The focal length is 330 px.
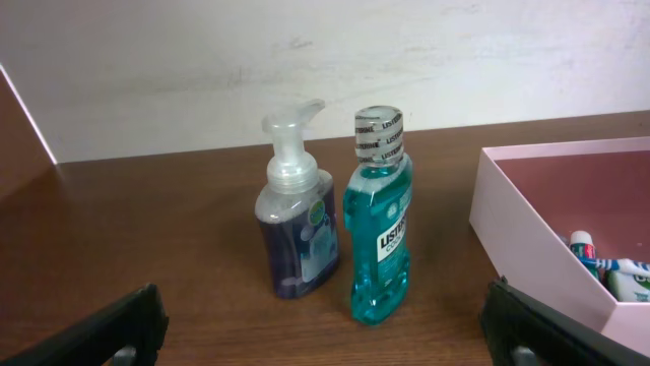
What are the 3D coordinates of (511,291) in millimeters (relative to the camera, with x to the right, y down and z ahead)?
(47, 28, 84)

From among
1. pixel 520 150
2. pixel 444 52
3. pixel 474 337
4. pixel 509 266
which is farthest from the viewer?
pixel 444 52

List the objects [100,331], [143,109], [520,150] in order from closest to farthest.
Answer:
[100,331] < [520,150] < [143,109]

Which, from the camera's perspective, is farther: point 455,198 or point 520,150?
point 455,198

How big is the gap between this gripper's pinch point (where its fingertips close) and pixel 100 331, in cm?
5.4

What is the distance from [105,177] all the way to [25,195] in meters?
0.12

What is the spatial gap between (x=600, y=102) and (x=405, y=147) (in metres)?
0.38

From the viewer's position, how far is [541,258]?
23.2 cm

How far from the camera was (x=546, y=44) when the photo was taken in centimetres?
54.5

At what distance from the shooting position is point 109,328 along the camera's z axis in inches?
2.82

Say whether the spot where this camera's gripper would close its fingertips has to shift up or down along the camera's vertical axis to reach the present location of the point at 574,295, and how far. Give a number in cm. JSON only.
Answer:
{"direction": "down", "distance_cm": 3.4}

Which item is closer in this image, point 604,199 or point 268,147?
point 604,199

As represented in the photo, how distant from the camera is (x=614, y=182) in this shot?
345 millimetres

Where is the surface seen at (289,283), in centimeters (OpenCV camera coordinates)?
(-3.2, 8.9, 29.6)

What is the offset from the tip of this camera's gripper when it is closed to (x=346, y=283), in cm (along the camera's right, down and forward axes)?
(2.1, 6.2, 22.3)

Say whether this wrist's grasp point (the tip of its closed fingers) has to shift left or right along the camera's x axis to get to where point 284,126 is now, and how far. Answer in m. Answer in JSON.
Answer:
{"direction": "left", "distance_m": 0.028}

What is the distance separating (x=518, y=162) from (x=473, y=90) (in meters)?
0.29

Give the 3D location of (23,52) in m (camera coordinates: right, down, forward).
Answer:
(-0.506, -0.220, 0.548)

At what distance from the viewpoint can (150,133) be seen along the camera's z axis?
0.62m

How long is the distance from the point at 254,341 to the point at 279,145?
6.41 inches

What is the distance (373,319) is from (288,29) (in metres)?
0.46

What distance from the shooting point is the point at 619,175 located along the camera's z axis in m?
0.34

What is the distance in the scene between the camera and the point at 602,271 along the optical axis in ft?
0.91

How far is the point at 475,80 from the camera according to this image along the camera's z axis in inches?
22.67

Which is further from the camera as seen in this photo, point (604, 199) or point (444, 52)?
point (444, 52)

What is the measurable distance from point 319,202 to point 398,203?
0.253ft

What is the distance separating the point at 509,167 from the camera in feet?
1.11
